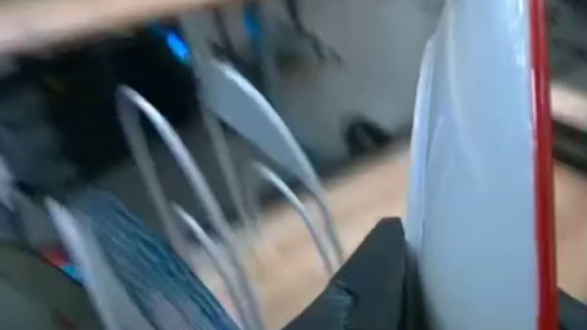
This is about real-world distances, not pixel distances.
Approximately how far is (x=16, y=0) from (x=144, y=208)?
36.21 inches

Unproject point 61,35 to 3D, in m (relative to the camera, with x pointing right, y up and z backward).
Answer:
(-0.686, 0.394, -1.652)

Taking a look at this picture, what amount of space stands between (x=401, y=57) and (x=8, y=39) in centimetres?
213.8

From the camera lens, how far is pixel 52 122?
87.97 inches

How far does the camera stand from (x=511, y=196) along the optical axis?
0.058 m

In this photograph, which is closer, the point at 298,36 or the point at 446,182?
the point at 446,182

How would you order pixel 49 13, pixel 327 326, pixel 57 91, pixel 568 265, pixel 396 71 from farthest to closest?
1. pixel 396 71
2. pixel 57 91
3. pixel 49 13
4. pixel 568 265
5. pixel 327 326

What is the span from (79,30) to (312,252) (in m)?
1.406

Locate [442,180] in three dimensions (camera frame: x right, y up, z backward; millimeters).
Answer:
(22, -2, -74)

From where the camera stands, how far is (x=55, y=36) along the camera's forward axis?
1645mm

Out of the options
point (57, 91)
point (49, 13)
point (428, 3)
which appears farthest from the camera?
point (428, 3)

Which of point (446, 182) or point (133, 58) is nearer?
point (446, 182)

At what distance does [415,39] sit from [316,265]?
3099 mm

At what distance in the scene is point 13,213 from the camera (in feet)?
7.451

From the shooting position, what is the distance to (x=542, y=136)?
2.17 inches

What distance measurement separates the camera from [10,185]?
7.861 feet

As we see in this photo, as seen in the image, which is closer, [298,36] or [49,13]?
[49,13]

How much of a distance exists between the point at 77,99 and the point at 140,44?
0.416m

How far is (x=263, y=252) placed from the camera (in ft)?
1.832

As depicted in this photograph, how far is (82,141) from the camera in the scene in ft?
7.721

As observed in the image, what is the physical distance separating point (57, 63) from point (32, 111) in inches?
8.50

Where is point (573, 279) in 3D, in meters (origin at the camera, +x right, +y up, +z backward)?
(0.262, -0.108, -0.440)

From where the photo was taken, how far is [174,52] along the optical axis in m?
2.589
